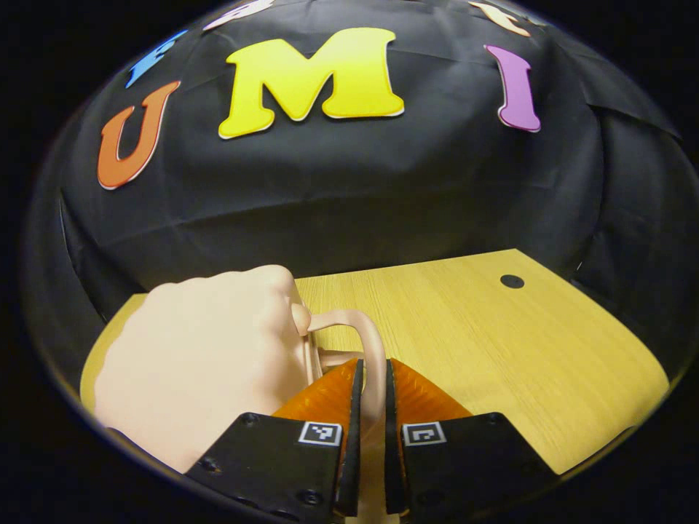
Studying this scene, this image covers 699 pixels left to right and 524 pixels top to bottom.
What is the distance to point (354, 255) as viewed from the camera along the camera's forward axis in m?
0.458

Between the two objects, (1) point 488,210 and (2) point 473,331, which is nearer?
(2) point 473,331

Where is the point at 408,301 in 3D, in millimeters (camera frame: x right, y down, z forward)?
(99, 77, 378)

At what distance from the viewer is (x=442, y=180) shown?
38.8 cm

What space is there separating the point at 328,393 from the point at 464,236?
47.0 cm

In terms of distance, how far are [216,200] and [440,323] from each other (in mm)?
462

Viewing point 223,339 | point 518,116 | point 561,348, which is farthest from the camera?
point 518,116

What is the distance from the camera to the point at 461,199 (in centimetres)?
41.2

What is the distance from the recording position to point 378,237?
0.443m

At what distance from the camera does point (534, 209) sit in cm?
43.6

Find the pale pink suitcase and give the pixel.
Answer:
(206, 356)

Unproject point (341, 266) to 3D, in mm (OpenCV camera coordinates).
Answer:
(-16, 11, 470)

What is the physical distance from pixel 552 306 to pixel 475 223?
0.260 metres

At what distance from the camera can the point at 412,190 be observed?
15.61 inches

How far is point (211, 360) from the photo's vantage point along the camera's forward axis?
114 mm

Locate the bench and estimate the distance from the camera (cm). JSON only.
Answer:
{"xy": [498, 342], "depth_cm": 25.8}

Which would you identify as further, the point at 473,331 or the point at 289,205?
the point at 289,205

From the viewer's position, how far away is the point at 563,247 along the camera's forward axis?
510mm

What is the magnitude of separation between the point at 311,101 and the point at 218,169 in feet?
0.702
